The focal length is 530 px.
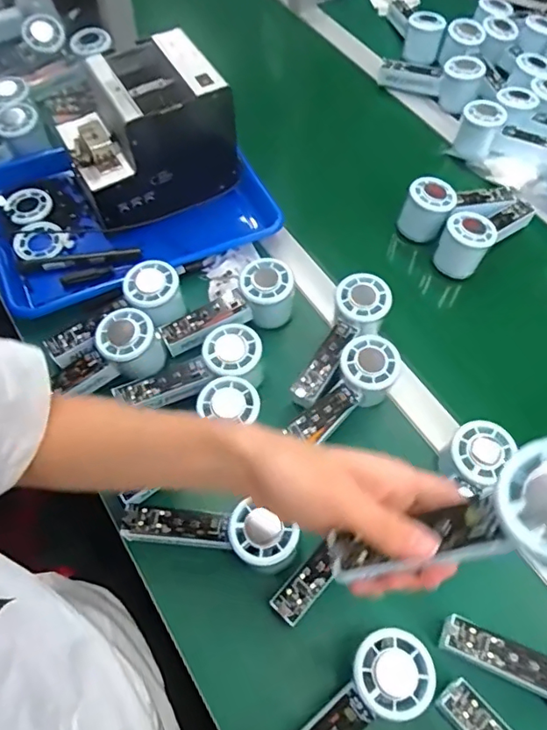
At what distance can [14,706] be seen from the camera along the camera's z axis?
268 mm

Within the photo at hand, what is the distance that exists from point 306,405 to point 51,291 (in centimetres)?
33.2

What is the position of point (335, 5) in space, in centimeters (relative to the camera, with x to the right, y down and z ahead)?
(11.8, -68.5, 101.3)

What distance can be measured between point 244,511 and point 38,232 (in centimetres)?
43.7

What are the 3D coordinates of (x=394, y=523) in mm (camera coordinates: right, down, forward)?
(64, 83, 279)

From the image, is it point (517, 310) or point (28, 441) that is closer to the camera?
point (28, 441)

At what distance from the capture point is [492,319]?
914 mm

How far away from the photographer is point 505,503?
0.858 ft

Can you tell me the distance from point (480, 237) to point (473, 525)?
43.1 centimetres

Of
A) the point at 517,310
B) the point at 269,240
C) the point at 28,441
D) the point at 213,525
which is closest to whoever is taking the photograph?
the point at 28,441

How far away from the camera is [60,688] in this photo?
0.32 metres

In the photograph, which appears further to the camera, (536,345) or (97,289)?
(536,345)

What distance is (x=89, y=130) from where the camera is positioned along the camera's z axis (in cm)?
58.2

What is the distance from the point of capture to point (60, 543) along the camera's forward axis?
30.73 inches

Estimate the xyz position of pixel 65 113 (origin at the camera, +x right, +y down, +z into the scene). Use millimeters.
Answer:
(-282, -340, 718)

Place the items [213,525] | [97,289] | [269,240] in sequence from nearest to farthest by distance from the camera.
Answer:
1. [213,525]
2. [97,289]
3. [269,240]

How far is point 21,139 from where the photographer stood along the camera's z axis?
2.204 feet

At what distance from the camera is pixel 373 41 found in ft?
3.62

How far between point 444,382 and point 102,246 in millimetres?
664

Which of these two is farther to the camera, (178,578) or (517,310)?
(517,310)

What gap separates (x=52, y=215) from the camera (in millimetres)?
658

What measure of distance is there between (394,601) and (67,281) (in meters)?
0.48

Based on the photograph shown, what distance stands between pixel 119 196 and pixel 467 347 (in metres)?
0.65
